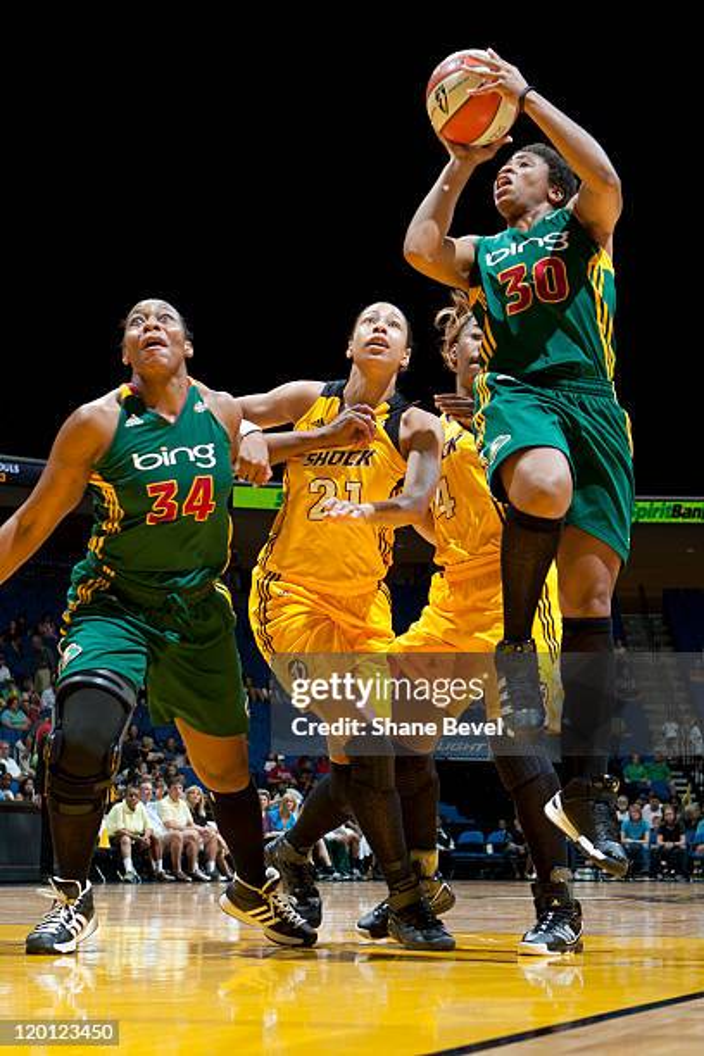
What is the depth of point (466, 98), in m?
4.344
